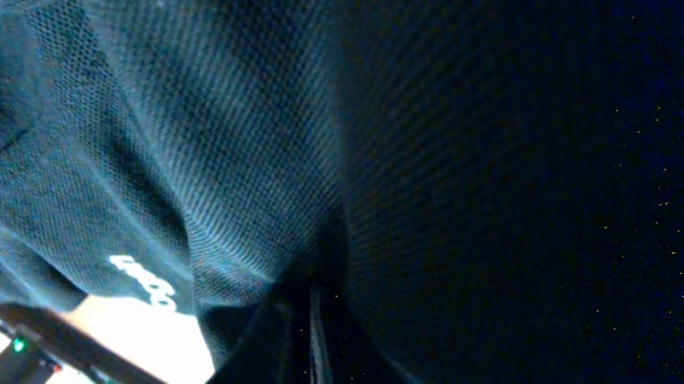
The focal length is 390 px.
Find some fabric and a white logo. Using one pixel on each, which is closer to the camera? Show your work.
Fabric: pixel (233, 128), depth ~ 7.8 cm
White logo: pixel (161, 291), depth ~ 12.9 cm
Compare the depths: 7.8 < 12.9
Closer to the camera: fabric
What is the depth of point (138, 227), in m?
0.11
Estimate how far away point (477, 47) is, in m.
0.06
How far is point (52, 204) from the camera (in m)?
0.11
